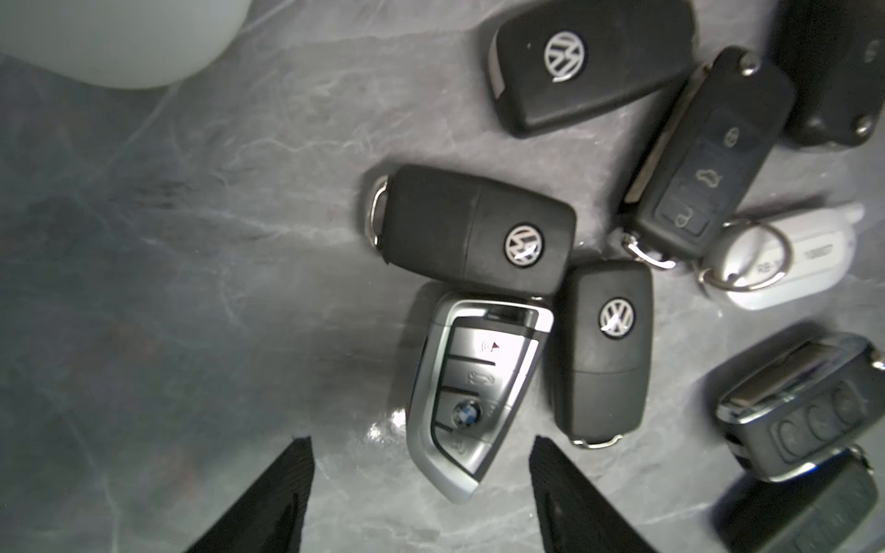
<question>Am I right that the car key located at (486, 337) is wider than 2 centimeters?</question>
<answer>yes</answer>
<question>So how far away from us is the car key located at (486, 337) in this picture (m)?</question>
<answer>0.104 meters.</answer>
